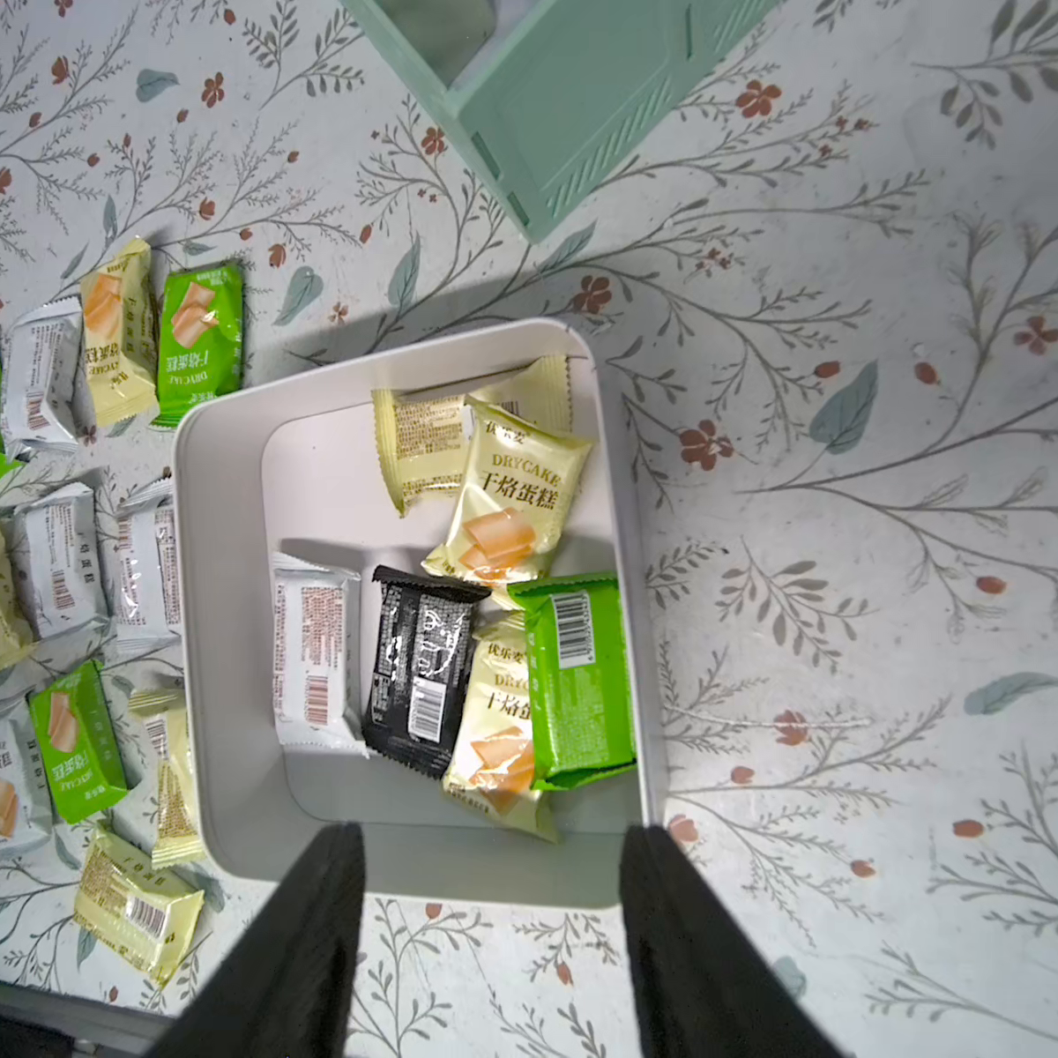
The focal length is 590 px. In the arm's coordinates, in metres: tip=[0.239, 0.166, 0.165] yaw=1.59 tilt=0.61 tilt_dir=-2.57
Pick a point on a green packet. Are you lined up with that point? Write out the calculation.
Green packet: pixel (580, 677)
Going straight down, the gripper lands at: (624, 685)
Gap right in the image ≈ -0.015 m
Gap up in the image ≈ 0.002 m
Image right, in the arm's axes = (cos(yaw), sin(yaw)) = (cos(1.59), sin(1.59)) = (-0.019, 1.000)
Image up, in the arm's axes = (-sin(yaw), cos(yaw)) = (-1.000, -0.019)
Move = gap right · image right + gap up · image up = -0.015 · (-0.019, 1.000) + 0.002 · (-1.000, -0.019) = (-0.002, -0.015) m
Goal = tip + move = (0.239, 0.166) + (-0.002, -0.015) = (0.237, 0.151) m
Distance to move = √((-0.002)² + (-0.015)²) = 0.015 m
Lined up (within 0.02 m)? 0.015 < 0.02, so yes
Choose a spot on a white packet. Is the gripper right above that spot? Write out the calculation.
White packet: pixel (313, 661)
Going straight down, the gripper lands at: (624, 685)
Gap right in the image ≈ -0.144 m
Gap up in the image ≈ -0.003 m
Image right, in the arm's axes = (cos(yaw), sin(yaw)) = (cos(1.59), sin(1.59)) = (-0.019, 1.000)
Image up, in the arm's axes = (-sin(yaw), cos(yaw)) = (-1.000, -0.019)
Move = gap right · image right + gap up · image up = -0.144 · (-0.019, 1.000) + (-0.003) · (-1.000, -0.019) = (0.006, -0.144) m
Goal = tip + move = (0.239, 0.166) + (0.006, -0.144) = (0.245, 0.022) m
Distance to move = √(0.006² + (-0.144)²) = 0.144 m
Lined up (within 0.02 m)? 0.144 ≥ 0.02, so no
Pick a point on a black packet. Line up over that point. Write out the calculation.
Black packet: pixel (424, 677)
Going straight down, the gripper lands at: (624, 685)
Gap right in the image ≈ -0.086 m
Gap up in the image ≈ -0.005 m
Image right, in the arm's axes = (cos(yaw), sin(yaw)) = (cos(1.59), sin(1.59)) = (-0.019, 1.000)
Image up, in the arm's axes = (-sin(yaw), cos(yaw)) = (-1.000, -0.019)
Move = gap right · image right + gap up · image up = -0.086 · (-0.019, 1.000) + (-0.005) · (-1.000, -0.019) = (0.007, -0.086) m
Goal = tip + move = (0.239, 0.166) + (0.007, -0.086) = (0.246, 0.080) m
Distance to move = √(0.007² + (-0.086)²) = 0.086 m
Lined up before moving (within 0.02 m)? 0.086 ≥ 0.02, so no
